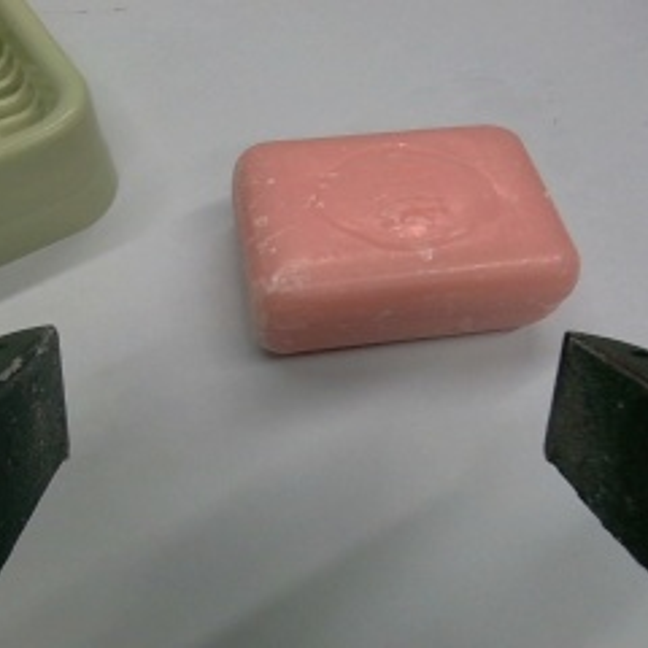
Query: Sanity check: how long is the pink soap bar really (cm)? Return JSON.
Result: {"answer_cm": 7.4}
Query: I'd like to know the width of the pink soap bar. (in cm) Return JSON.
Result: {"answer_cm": 5.2}
